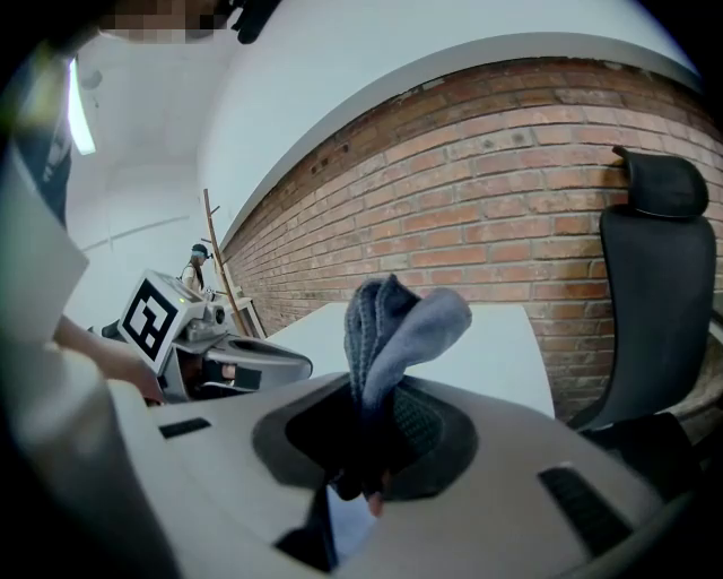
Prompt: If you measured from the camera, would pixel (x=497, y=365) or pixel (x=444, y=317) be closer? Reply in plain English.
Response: Between pixel (x=444, y=317) and pixel (x=497, y=365), the nearer to the camera turns out to be pixel (x=444, y=317).

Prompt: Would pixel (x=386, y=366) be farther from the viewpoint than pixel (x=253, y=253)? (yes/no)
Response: No

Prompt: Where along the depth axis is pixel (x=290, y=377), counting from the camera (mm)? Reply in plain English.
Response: The distance between the lens and pixel (x=290, y=377) is 148 millimetres.

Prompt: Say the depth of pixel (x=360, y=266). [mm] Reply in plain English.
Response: The range from the camera to pixel (x=360, y=266) is 692 millimetres.

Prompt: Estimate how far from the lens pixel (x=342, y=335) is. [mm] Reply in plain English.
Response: The estimated depth of pixel (x=342, y=335) from the camera is 519 millimetres.

